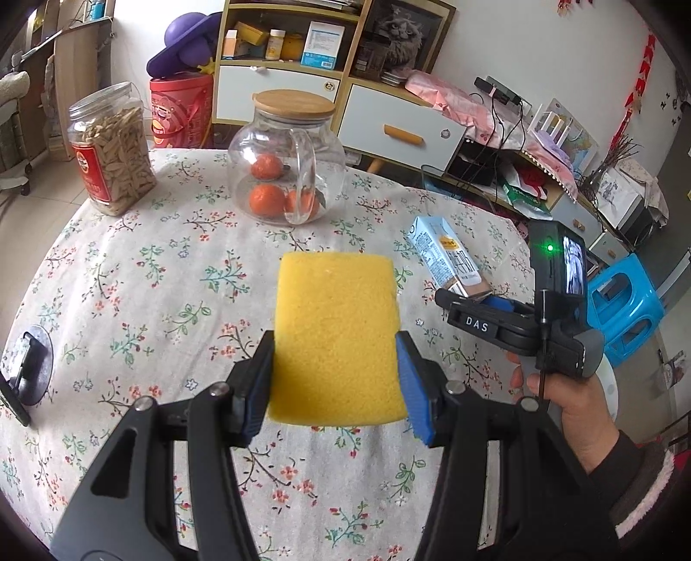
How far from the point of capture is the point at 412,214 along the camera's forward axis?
1.197ft

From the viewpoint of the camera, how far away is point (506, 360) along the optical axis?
0.248 m

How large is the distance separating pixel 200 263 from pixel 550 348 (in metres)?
0.296

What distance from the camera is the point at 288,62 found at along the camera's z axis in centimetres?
58.7

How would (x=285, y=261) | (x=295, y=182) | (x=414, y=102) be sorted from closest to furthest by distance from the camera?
(x=285, y=261) < (x=295, y=182) < (x=414, y=102)

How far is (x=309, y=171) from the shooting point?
201mm

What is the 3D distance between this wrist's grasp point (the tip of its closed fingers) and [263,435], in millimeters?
95

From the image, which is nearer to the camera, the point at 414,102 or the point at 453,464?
the point at 453,464

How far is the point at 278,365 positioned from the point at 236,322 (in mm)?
116

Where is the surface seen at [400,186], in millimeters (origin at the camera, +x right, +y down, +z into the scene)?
(104, -136, 403)

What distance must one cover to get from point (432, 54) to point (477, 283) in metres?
0.928

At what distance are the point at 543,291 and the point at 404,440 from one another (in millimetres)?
154

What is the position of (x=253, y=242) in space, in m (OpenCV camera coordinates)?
(-0.083, -0.030, 0.259)

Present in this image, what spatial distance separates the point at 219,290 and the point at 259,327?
0.050m

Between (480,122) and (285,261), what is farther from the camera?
(480,122)

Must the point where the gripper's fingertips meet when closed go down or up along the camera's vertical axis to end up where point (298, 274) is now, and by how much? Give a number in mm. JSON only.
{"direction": "up", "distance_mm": 33}

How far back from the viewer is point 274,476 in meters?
0.136

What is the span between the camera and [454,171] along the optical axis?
77.8 centimetres

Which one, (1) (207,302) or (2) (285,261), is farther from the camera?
(1) (207,302)

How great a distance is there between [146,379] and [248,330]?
0.313 ft

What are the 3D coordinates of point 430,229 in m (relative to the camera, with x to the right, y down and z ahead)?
(0.111, -0.049, 0.296)

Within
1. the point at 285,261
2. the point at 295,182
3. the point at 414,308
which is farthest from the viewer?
the point at 414,308

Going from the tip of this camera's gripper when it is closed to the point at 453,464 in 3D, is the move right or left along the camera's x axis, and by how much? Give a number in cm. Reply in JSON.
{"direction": "right", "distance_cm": 2.8}

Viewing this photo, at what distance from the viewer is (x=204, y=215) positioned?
0.266m

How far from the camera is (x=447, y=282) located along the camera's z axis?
10.53 inches

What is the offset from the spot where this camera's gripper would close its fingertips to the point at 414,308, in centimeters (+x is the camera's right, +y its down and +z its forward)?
(8.1, 0.3, 13.2)

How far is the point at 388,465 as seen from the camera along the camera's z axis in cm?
15.8
